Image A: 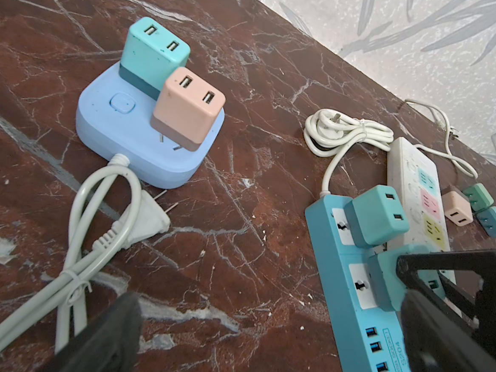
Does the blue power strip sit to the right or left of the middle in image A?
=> Right.
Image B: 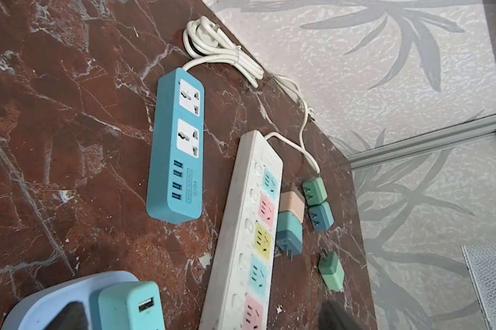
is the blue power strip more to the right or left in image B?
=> Left.
